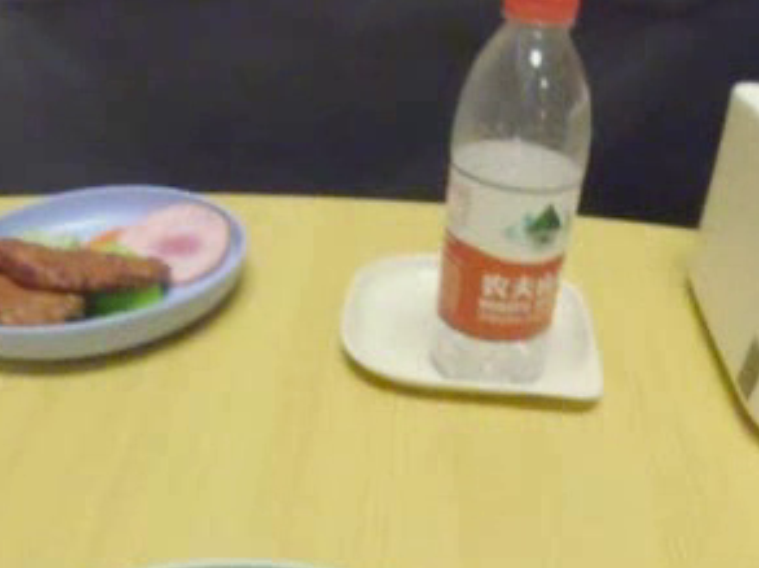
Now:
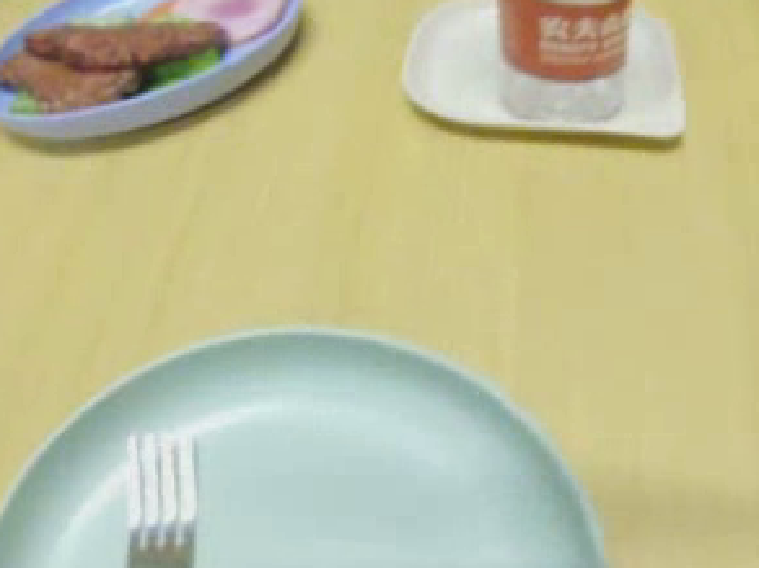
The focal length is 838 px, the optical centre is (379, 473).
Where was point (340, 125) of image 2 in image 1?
[277, 376]
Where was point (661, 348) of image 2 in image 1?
out of view
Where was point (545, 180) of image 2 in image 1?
[471, 434]
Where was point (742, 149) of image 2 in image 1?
[652, 408]
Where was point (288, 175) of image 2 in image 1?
[226, 415]
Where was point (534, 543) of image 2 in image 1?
out of view
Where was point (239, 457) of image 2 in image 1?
out of view
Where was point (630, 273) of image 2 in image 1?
[555, 520]
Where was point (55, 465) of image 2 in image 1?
out of view
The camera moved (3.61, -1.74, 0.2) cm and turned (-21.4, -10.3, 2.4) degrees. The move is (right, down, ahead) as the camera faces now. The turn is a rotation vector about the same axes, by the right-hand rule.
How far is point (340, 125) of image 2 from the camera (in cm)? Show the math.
Same point in image 1: (277, 376)
Lens distortion: too large to triangulate
Depth by eye ≈ 40.4 cm
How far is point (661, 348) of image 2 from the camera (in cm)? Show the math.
Same point in image 1: out of view, so can't triangulate
Depth by eye ≈ 31.2 cm
